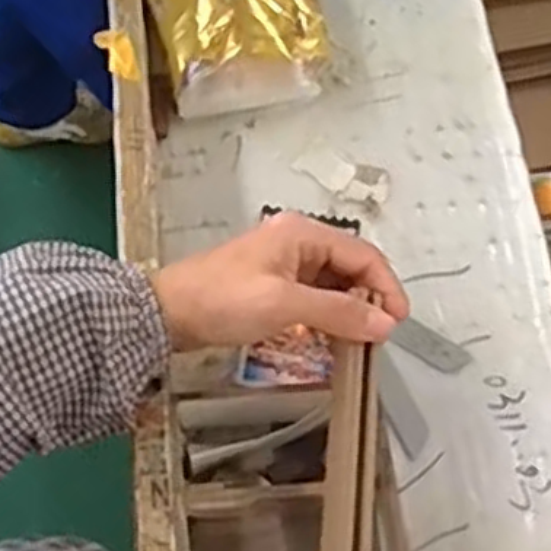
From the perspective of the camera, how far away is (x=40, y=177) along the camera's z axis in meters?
1.640

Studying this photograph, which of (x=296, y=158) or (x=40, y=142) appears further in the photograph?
(x=40, y=142)

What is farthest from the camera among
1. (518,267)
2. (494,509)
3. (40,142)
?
(40,142)

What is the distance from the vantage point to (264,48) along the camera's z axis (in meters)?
0.558

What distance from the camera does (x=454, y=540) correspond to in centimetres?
50.7

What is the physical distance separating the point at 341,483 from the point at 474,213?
0.216 meters

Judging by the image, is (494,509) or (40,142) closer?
(494,509)

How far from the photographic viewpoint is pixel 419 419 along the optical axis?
53.2cm

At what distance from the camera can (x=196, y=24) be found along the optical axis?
586 mm

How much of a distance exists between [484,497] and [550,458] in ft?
0.145

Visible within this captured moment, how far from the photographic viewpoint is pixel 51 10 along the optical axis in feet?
3.210

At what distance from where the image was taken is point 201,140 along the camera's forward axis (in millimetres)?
594

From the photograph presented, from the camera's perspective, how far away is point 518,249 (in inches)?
22.53

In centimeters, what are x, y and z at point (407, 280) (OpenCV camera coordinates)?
(7.8, 0.3, 55.9)

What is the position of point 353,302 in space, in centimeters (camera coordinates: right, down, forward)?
(3.5, 1.2, 42.8)

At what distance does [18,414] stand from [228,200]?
22.0 cm

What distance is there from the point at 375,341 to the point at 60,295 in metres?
0.148

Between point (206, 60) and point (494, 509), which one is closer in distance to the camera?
point (494, 509)

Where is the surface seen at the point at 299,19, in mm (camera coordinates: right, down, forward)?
(15, -160, 575)

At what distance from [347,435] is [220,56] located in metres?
0.257

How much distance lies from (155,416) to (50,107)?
1109 millimetres

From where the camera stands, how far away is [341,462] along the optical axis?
0.436 meters

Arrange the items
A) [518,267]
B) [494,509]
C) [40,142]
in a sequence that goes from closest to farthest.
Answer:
[494,509] < [518,267] < [40,142]
